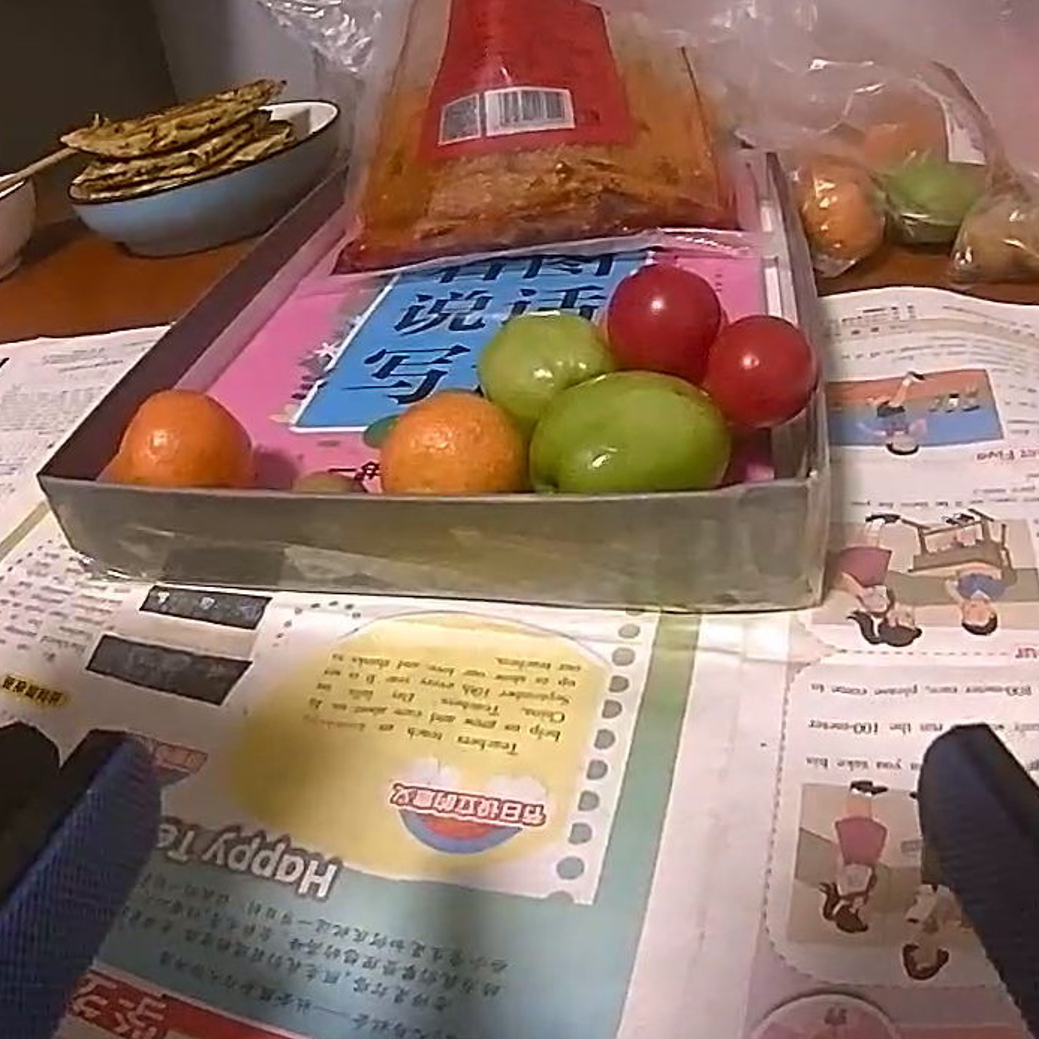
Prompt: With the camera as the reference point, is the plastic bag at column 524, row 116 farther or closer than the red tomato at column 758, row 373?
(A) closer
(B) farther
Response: (B)

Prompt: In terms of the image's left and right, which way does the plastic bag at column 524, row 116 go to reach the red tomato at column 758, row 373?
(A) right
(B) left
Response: (A)

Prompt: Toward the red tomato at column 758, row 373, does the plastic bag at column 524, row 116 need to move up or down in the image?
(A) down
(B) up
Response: (A)

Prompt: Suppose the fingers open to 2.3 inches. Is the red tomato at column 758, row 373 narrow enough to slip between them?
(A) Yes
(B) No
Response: (A)

